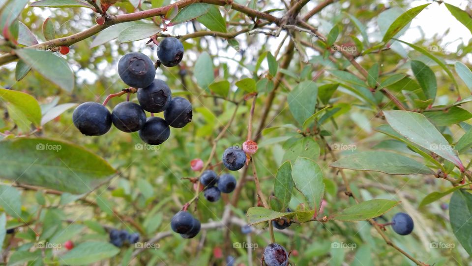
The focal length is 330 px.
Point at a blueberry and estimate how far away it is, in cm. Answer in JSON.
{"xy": [92, 118], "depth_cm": 9.4}
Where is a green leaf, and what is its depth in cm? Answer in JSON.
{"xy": [381, 163], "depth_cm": 9.9}
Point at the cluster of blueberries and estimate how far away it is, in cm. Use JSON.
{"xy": [147, 100], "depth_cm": 9.4}
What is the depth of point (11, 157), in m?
0.069
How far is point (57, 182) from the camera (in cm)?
7.2
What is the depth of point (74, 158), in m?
0.073
